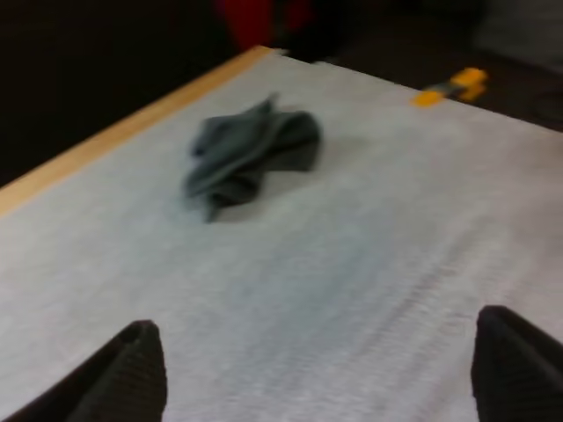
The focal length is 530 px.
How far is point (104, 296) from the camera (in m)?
0.51
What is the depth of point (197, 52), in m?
0.87
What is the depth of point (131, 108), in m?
0.81
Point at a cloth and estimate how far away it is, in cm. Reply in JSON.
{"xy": [252, 142], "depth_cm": 60.1}
